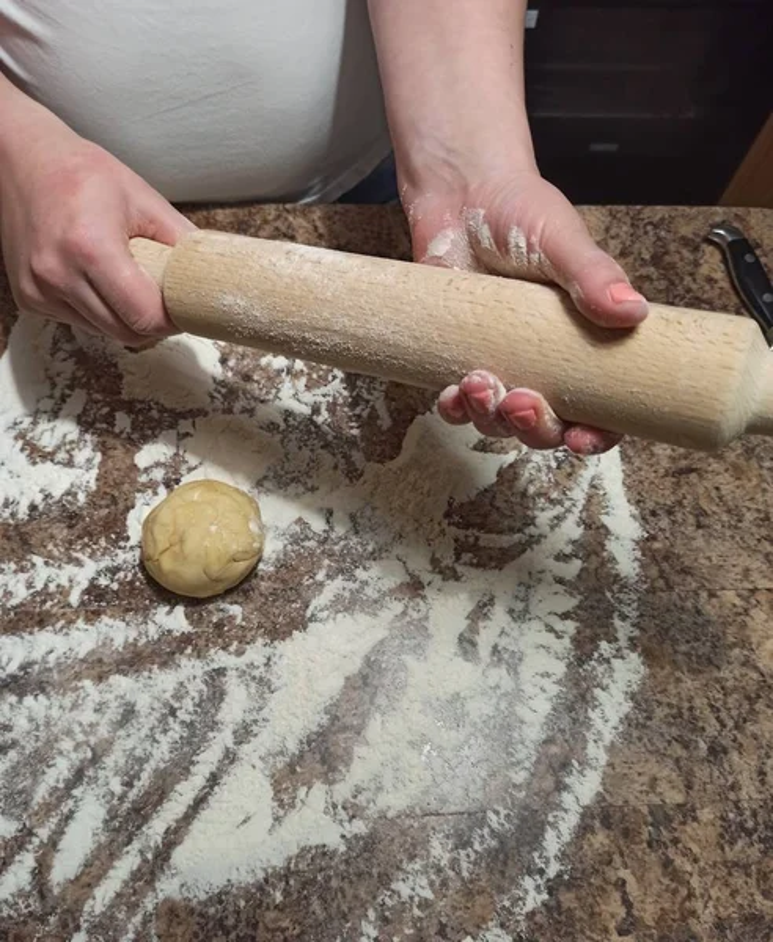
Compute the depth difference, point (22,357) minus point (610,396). 6.8 inches
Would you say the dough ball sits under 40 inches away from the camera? Yes
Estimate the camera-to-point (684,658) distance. 26.2 inches
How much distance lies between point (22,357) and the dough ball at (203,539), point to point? 6.7 inches
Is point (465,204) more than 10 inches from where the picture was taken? Yes
